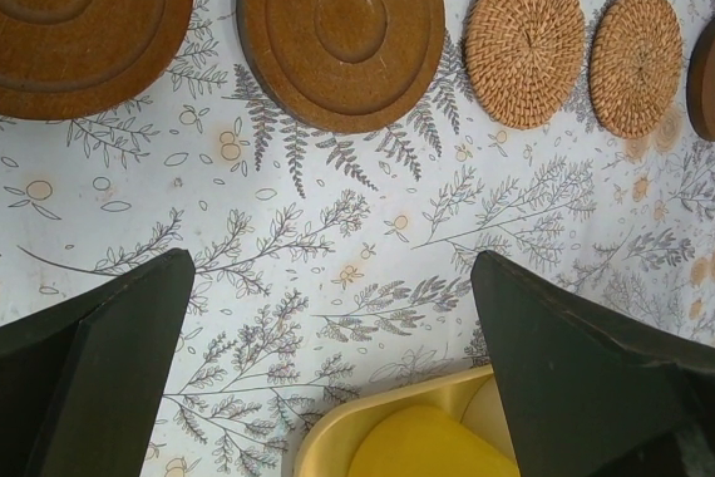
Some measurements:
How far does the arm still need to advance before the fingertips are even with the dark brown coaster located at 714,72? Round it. 25 centimeters
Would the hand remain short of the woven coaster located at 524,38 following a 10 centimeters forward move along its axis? yes
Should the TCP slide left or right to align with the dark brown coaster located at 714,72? right
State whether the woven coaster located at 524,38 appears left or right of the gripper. right
